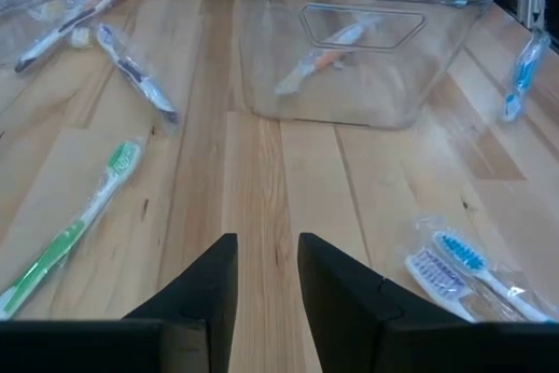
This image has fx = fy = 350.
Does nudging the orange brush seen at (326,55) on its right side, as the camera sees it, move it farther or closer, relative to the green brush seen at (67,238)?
closer
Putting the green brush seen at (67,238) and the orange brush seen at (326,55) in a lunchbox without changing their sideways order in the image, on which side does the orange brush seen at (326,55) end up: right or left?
right
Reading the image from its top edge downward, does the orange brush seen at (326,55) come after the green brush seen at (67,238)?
no
